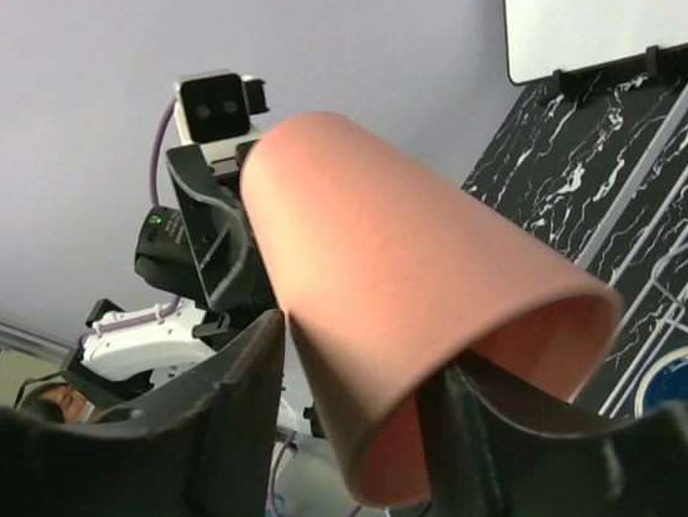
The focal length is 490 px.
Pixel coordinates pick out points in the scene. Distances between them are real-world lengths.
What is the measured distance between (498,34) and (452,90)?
0.112 meters

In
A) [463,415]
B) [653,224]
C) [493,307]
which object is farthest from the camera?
[653,224]

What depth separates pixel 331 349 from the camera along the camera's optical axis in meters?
0.120

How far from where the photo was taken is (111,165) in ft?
2.408

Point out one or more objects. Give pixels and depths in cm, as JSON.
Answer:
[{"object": "rim wall", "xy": [395, 265], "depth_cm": 11.8}]

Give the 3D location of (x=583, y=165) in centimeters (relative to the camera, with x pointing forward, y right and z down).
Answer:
(57.1, 28.4, -11.0)

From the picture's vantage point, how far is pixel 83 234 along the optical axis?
759 millimetres

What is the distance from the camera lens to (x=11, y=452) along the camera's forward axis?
0.036m

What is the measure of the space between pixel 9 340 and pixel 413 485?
0.847 metres

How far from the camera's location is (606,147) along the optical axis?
0.551 meters

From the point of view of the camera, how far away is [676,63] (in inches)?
19.89

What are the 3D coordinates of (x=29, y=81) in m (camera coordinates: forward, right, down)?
(0.678, -0.439, -0.246)

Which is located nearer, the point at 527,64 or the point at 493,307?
the point at 493,307

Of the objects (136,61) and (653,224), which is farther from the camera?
(136,61)

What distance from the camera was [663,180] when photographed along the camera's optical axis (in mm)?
464

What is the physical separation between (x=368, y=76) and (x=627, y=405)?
0.571 m

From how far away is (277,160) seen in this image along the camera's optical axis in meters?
0.181

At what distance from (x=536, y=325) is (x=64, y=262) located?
796 millimetres
